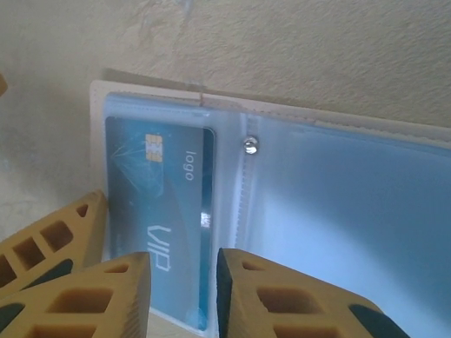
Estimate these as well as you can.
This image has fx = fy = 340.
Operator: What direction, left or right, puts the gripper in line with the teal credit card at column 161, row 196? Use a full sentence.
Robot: In the photo, the teal credit card at column 161, row 196 is found to the left of the gripper.
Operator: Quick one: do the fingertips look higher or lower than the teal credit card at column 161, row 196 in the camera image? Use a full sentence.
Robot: In the camera image, the fingertips appear lower than the teal credit card at column 161, row 196.
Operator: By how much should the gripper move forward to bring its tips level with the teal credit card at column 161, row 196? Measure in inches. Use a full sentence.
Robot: The approach-axis offset between the TCP and the teal credit card at column 161, row 196 is 1.8 inches.
